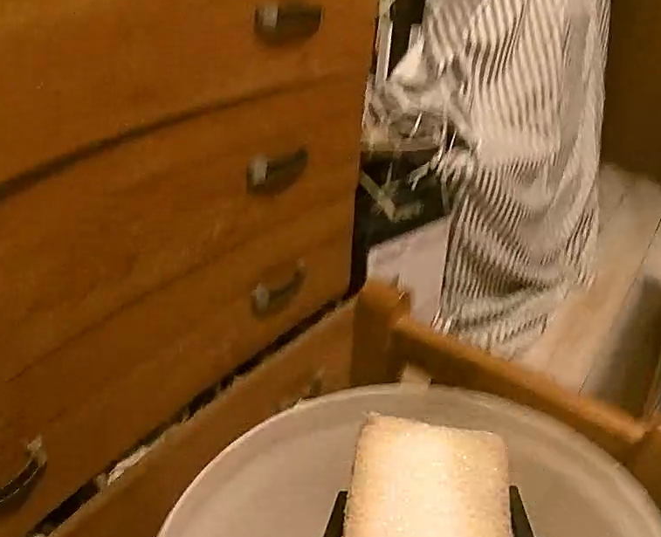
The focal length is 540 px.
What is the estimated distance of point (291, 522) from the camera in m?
0.28

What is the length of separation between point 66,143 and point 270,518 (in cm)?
34.4

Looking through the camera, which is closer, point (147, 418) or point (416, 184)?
point (147, 418)

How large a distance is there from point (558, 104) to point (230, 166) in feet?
2.96

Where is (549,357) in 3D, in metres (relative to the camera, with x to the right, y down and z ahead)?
(0.486, 0.189, 1.108)

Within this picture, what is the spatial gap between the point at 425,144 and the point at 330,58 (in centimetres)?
32.1

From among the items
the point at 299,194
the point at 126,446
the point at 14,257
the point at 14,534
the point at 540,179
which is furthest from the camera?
the point at 540,179

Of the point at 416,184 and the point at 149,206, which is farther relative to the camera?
the point at 416,184

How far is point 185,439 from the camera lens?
0.64 metres

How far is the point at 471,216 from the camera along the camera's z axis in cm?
99.1

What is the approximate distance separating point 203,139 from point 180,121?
0.124 feet

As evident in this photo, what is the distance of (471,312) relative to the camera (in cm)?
111.6

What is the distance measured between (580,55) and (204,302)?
4.057ft

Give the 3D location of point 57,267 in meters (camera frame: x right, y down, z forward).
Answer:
(-0.251, -0.013, 0.447)

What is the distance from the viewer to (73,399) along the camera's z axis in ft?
1.65

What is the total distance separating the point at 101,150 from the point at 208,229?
176 millimetres

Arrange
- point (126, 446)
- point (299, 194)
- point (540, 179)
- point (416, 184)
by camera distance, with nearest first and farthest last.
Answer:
point (126, 446)
point (299, 194)
point (416, 184)
point (540, 179)

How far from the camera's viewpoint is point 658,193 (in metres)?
2.10

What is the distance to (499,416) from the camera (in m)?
0.26

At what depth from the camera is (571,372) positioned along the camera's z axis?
1.07 meters

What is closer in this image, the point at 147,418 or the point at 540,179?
the point at 147,418

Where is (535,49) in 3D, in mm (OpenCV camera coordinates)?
(429, -516, 1079)

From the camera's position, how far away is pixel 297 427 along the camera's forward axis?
0.858 ft
